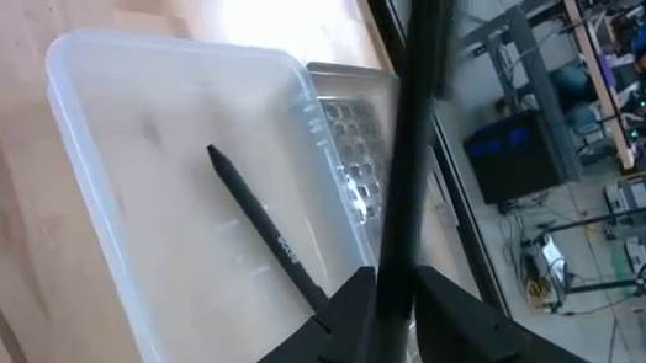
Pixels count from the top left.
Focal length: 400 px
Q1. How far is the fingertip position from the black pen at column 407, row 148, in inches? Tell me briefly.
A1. The black pen at column 407, row 148 lies roughly 1.5 in from the fingertips.

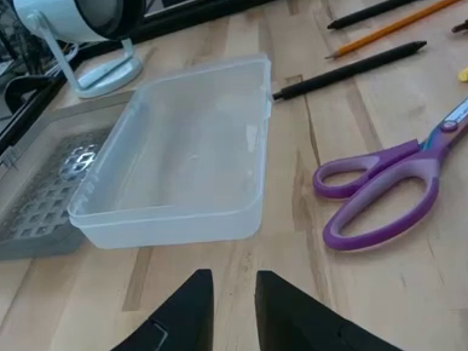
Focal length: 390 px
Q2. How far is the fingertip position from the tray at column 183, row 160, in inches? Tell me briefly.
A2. The tray at column 183, row 160 lies roughly 9.7 in from the fingertips.

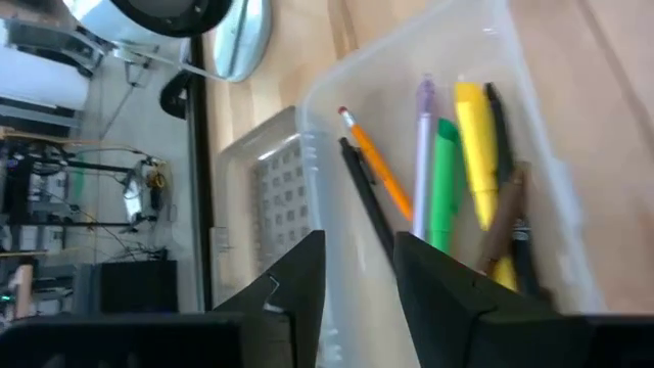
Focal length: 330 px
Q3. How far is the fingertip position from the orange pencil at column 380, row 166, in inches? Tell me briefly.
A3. The orange pencil at column 380, row 166 lies roughly 4.2 in from the fingertips.

